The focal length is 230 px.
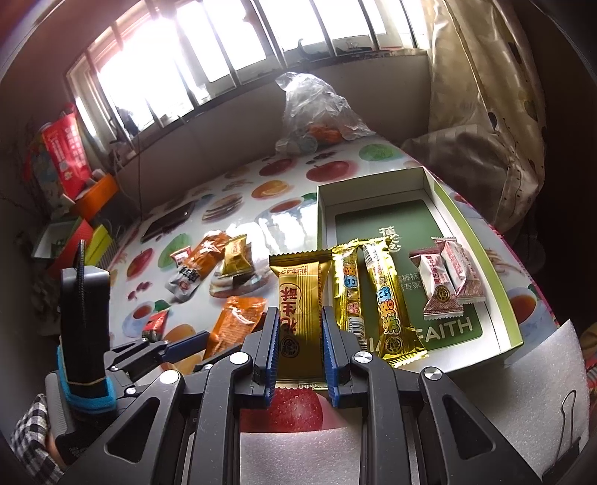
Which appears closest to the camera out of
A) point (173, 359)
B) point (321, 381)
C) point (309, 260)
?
point (321, 381)

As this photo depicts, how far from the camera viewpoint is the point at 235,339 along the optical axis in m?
0.202

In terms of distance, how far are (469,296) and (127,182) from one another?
2.970 ft

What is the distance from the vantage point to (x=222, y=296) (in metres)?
0.262

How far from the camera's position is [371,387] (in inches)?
2.43

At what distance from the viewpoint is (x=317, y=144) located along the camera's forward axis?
492 mm

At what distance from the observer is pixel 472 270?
0.153 m

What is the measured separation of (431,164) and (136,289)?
2.431 feet

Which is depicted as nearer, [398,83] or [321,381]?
[321,381]

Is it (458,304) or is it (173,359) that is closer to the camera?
(458,304)

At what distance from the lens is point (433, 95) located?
45.9 centimetres

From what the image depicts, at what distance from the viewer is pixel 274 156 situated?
0.570 m

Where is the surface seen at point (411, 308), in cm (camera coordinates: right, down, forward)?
(9.6, 4.6, 17.2)

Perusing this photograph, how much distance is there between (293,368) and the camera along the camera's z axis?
0.101 meters

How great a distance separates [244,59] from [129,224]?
26.49 inches

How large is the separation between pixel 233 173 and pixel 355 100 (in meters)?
0.407

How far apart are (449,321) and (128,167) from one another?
89.1 centimetres

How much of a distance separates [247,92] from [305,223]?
0.476 metres

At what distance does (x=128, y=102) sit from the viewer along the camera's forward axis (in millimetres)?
493

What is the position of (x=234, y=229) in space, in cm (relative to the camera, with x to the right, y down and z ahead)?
(-10.1, -3.9, 36.1)

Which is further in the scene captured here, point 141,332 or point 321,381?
point 141,332

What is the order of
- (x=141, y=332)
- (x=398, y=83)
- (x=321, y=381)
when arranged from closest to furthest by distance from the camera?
(x=321, y=381) < (x=141, y=332) < (x=398, y=83)

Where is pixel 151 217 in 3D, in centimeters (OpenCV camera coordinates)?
(-45.7, -11.5, 60.9)
